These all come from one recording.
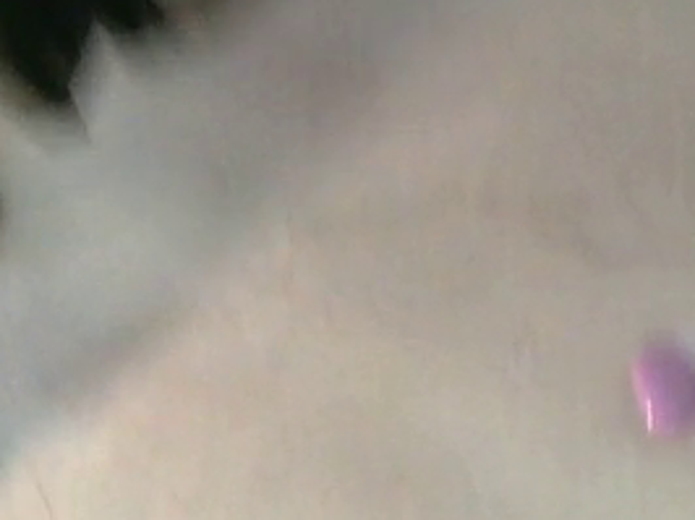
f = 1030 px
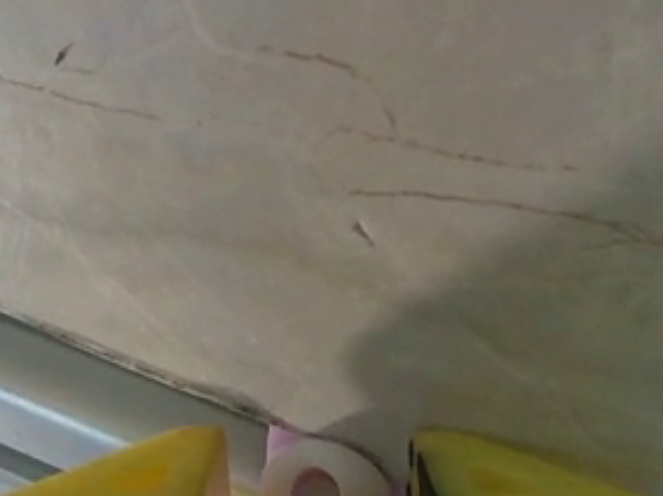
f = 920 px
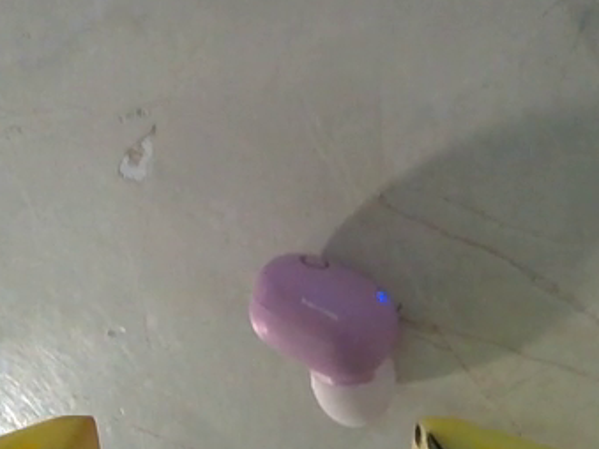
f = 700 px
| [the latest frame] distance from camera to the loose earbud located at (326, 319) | 10.0 centimeters |
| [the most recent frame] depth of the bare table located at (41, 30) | 12.1 centimeters |
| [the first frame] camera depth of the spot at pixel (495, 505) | 28.3 centimeters |
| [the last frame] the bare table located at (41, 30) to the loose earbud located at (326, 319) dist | 7.3 centimeters |
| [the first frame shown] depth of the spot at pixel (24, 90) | 17.2 centimeters |
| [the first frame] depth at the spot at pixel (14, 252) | 43.2 centimeters |
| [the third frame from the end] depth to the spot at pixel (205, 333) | 35.9 centimeters |
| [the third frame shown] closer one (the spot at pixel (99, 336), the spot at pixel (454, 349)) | The spot at pixel (454, 349) |
